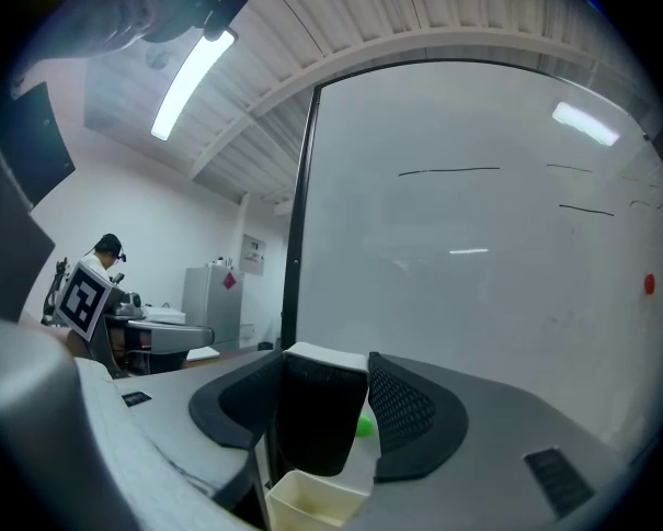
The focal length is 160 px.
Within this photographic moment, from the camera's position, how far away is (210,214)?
2378 millimetres

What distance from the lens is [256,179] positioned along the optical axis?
2.538 meters

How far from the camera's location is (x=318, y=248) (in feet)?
0.659

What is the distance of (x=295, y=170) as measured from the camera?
239.2 centimetres

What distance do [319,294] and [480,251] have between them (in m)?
0.176

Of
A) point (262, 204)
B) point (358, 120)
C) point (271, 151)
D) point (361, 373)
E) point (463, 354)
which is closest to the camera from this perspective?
point (361, 373)

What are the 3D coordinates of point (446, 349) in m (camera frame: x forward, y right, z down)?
(0.126, 0.106, 0.077)

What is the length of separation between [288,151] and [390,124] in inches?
86.48

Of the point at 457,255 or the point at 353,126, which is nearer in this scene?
the point at 457,255

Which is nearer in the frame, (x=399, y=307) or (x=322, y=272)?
(x=399, y=307)

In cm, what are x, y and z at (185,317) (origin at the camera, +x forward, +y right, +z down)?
(174.7, -197.2, 70.6)

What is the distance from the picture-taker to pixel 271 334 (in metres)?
3.143

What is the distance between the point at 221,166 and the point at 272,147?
3.124 feet

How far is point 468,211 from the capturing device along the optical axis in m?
0.142

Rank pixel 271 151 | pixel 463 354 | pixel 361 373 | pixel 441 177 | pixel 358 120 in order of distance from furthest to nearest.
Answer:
pixel 271 151, pixel 358 120, pixel 441 177, pixel 463 354, pixel 361 373

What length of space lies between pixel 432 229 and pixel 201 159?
9.453 ft

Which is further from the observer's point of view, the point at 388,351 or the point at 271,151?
the point at 271,151

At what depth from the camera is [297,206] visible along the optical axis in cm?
23.3

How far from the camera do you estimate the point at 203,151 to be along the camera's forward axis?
1.719m

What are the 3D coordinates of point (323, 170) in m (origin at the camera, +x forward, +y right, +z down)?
(0.228, -0.011, -0.141)

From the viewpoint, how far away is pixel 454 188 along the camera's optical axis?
152 mm

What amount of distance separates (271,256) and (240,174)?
1.637 m

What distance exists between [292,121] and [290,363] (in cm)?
226.5
